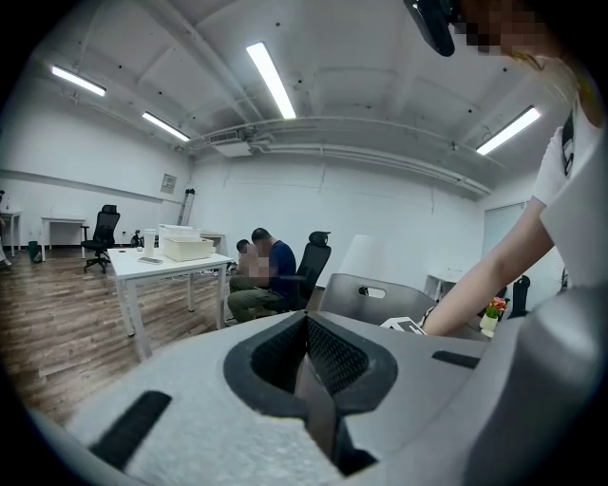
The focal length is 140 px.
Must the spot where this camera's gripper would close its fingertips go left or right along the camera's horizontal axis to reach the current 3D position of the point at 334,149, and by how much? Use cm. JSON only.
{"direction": "right", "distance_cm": 57.4}

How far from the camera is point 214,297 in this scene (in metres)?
1.789

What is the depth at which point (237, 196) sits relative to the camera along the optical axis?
335.1cm

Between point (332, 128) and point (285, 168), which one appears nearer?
point (332, 128)

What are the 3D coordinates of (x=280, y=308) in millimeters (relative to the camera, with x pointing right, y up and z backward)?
(-208, -593, -1222)

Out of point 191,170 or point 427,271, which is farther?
point 191,170

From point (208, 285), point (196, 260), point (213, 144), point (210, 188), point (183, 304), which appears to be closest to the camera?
point (196, 260)

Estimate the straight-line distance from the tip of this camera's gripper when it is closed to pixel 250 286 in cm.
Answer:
139.0

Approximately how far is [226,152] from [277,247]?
3372 mm

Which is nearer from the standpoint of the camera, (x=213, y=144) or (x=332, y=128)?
(x=332, y=128)

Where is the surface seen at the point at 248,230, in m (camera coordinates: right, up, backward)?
(-1.307, 0.297, -3.257)

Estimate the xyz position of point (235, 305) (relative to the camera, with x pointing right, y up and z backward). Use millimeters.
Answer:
(-542, -495, -1018)

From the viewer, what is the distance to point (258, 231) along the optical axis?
1370 mm

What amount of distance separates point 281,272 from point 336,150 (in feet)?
8.101

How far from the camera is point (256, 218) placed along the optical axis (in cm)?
321.7

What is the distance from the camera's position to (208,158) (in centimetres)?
365.8

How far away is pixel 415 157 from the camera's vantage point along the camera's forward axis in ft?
7.367

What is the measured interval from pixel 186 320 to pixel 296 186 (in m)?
2.994

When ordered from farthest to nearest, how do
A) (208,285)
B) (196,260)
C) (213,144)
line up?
(213,144), (208,285), (196,260)

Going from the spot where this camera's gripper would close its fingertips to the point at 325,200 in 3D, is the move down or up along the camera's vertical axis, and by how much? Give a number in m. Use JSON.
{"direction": "up", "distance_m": 0.928}

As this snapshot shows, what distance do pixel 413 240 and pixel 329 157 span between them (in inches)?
99.56

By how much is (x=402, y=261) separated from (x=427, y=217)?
3.518 ft

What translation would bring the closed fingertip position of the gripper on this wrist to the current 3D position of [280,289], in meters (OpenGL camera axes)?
(-0.211, -0.365, -1.112)

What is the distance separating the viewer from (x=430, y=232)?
93.88 inches

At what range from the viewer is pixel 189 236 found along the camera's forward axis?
1069mm

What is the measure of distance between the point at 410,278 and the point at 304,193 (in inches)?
112.93

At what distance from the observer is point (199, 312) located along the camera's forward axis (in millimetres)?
1364
